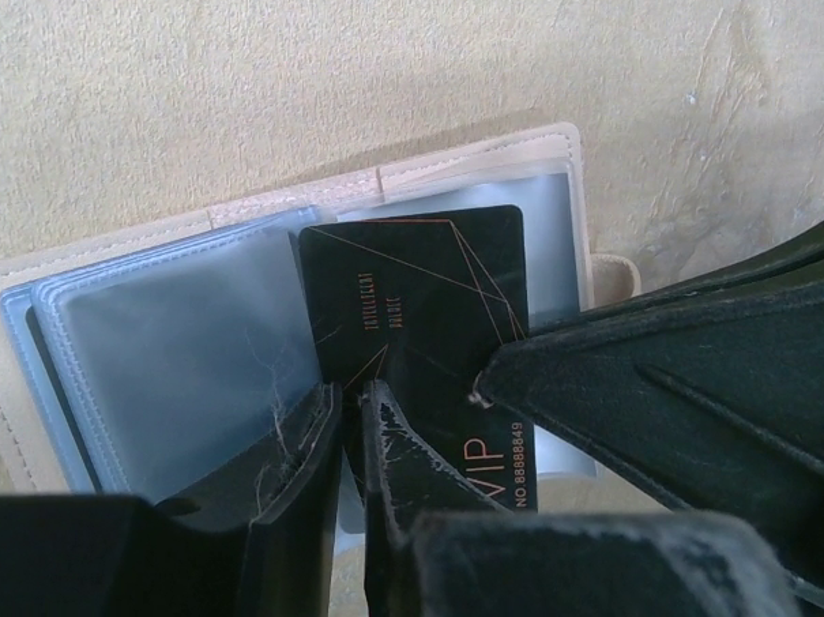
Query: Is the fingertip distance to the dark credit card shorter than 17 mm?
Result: no
